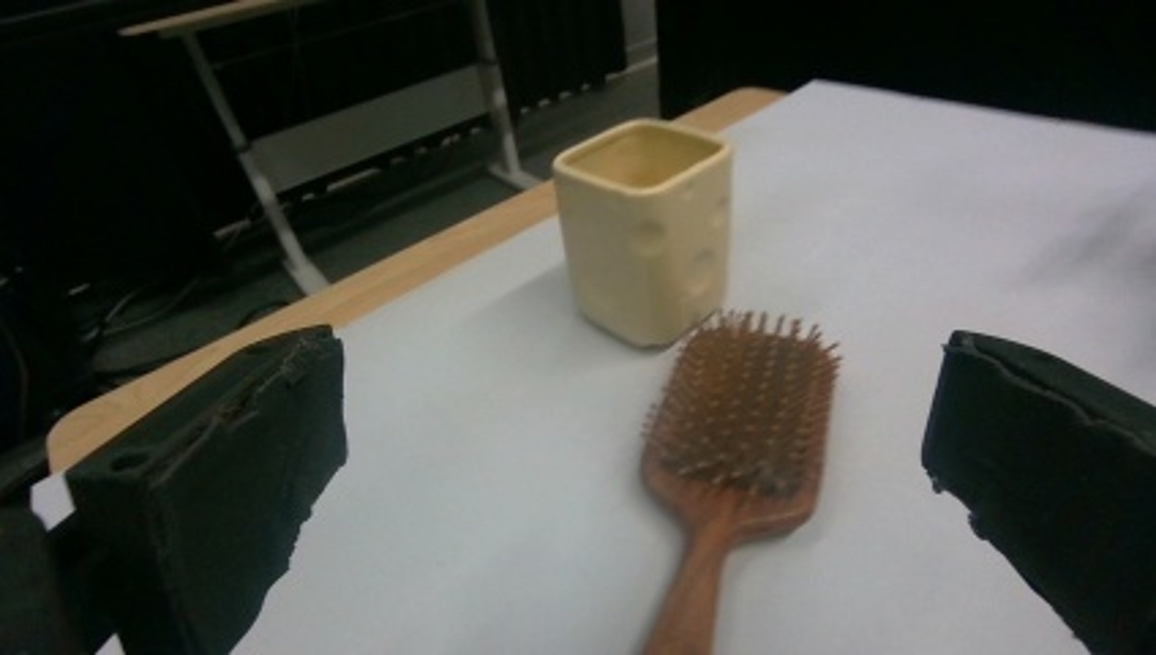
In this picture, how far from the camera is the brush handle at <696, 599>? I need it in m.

Roughly 0.232 m from the viewpoint.

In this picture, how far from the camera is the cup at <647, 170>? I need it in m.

Roughly 0.381 m from the viewpoint.

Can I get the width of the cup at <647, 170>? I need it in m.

The cup at <647, 170>: about 0.099 m.

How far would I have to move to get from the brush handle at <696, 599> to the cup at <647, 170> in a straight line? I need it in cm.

Somewhere around 25.5 cm.

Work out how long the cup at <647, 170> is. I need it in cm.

Around 14.0 cm, longest side.

